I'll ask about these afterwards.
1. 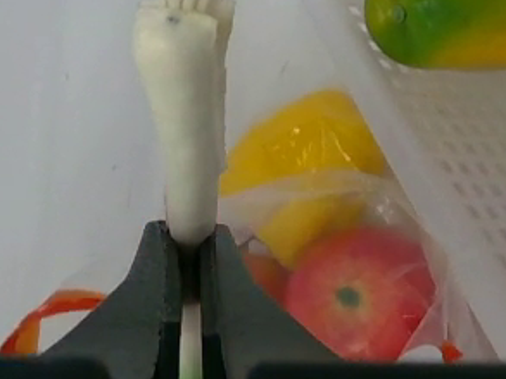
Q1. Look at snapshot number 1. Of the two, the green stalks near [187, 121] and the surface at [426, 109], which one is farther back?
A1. the surface at [426, 109]

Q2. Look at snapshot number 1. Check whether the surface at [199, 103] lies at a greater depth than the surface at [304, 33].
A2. nope

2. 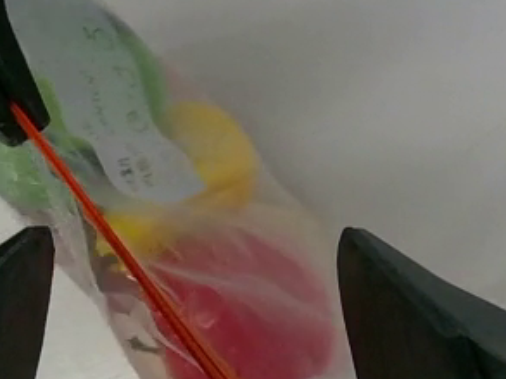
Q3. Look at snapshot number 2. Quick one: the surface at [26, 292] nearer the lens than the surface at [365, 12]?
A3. yep

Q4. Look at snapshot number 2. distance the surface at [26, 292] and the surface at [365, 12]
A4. about 14 inches

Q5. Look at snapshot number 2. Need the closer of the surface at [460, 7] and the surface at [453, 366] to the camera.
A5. the surface at [453, 366]

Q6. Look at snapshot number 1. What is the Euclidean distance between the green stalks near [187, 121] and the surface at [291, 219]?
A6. about 9 inches

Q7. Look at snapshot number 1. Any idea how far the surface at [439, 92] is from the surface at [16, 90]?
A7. about 17 inches

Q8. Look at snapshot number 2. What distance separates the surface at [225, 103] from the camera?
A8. about 17 inches

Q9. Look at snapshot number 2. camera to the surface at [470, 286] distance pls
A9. about 16 inches

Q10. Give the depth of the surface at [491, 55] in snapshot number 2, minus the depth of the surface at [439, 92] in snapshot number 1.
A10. 5 inches

